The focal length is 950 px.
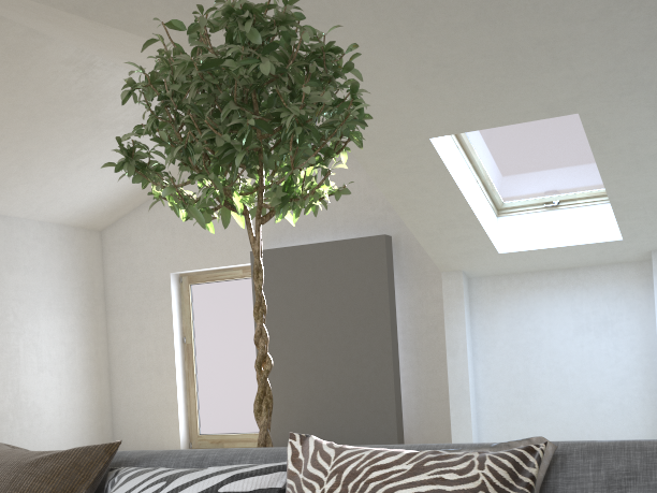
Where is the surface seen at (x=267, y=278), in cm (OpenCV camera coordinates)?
(-66, 36, 1046)

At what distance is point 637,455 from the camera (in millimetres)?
1942

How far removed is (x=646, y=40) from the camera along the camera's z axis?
19.2 feet

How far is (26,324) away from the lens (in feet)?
34.3

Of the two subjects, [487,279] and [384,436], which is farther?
[384,436]

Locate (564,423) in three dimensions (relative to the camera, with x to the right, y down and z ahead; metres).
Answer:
(2.11, 1.58, 8.43)

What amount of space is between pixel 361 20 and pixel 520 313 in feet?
12.2

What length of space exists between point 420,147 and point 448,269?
6.55ft

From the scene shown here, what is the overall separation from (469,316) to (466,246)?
2.70 ft

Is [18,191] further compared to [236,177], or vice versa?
[18,191]

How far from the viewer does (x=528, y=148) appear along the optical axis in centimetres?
766

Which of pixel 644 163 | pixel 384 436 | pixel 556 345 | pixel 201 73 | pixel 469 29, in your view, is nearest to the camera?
pixel 201 73

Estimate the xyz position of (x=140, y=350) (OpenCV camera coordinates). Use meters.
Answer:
(-2.29, 1.26, 11.49)

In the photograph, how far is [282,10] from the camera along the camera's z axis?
2.66 metres

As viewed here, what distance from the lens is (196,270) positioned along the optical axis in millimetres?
11250

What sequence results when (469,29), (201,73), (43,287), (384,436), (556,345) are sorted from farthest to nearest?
(43,287)
(384,436)
(556,345)
(469,29)
(201,73)

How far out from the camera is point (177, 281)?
11.5 metres

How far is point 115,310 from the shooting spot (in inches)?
460

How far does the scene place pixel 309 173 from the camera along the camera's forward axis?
300cm

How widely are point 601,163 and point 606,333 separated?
1938 millimetres

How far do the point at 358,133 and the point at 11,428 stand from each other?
8168mm

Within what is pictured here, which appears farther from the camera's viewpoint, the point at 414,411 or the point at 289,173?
the point at 414,411

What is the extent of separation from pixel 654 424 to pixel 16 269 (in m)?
6.77
